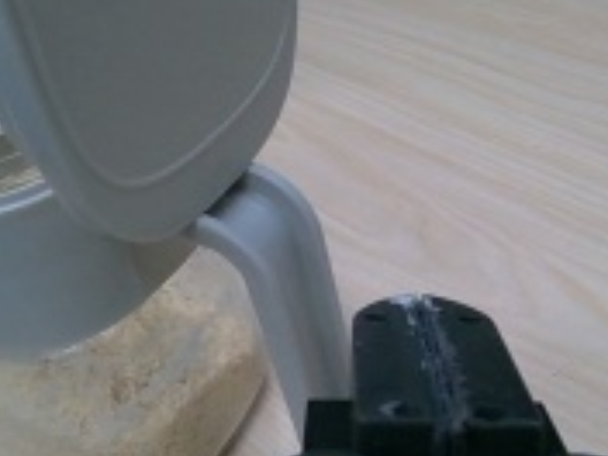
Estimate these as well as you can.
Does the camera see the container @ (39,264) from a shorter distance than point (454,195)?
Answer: yes
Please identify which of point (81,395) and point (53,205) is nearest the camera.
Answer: point (53,205)
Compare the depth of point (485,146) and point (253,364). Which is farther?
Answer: point (485,146)
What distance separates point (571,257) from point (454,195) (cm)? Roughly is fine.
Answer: 6
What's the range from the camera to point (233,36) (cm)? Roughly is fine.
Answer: 14
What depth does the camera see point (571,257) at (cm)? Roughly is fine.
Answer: 26
